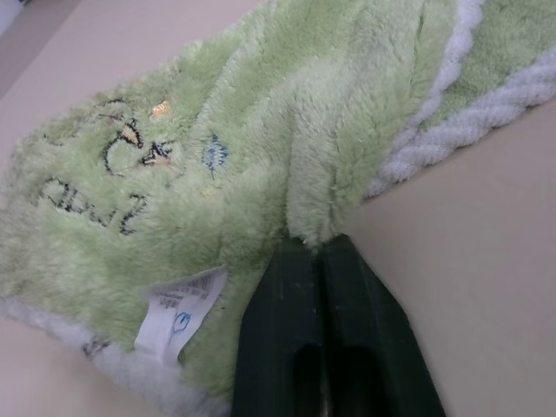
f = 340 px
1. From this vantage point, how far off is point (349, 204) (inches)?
Maybe 3.6in.
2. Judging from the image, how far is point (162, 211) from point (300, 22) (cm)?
Around 8.6cm.
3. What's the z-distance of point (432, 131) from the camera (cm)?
I'd say 9.9cm.
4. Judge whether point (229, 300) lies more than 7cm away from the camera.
Yes
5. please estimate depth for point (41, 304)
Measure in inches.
4.5in.
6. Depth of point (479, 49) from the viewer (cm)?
It's about 10.4cm away.
